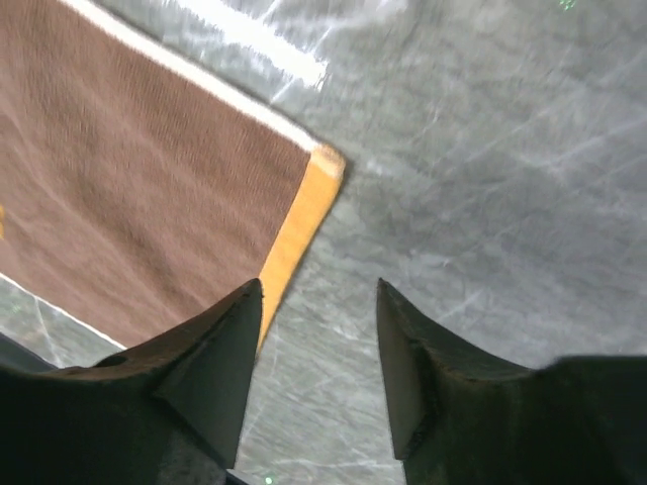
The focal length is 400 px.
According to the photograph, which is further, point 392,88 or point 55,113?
point 55,113

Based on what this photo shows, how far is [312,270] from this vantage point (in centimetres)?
20.1

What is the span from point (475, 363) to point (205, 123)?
14.8 centimetres

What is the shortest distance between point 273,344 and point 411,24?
7.53 inches

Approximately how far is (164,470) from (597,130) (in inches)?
5.83

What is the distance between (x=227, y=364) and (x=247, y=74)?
11.0 centimetres

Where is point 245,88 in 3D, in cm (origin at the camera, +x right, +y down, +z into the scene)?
(-3.4, -6.0, 15.7)

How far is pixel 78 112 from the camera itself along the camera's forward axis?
0.19m

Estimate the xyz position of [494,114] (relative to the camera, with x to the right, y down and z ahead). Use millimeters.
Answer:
(55, -42, 133)

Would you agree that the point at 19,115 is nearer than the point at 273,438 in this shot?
Yes

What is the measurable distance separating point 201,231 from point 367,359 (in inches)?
4.57

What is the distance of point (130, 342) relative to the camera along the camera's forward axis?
0.31 meters

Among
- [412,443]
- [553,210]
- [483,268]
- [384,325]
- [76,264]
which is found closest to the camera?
[412,443]

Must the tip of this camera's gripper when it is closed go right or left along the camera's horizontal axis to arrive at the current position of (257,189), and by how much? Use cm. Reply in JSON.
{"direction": "left", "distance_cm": 2.9}

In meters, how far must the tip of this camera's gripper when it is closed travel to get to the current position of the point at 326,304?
0.07

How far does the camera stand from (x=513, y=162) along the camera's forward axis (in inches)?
5.48

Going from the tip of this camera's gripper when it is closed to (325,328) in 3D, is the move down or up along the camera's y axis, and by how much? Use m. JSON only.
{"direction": "down", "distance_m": 0.031}

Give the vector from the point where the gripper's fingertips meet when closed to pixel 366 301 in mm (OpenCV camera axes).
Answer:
(23, 12, 52)

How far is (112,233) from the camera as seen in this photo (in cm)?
23.9

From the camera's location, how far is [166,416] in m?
0.07

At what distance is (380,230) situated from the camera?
0.17m

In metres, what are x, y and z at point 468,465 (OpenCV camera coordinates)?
(0.020, 0.032, 0.056)

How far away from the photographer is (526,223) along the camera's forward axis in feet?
0.49

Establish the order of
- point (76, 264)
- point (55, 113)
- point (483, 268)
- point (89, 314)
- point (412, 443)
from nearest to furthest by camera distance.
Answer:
1. point (412, 443)
2. point (483, 268)
3. point (55, 113)
4. point (76, 264)
5. point (89, 314)

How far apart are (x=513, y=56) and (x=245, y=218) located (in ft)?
0.43

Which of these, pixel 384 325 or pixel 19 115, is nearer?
pixel 384 325

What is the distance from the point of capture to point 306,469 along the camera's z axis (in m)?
0.34
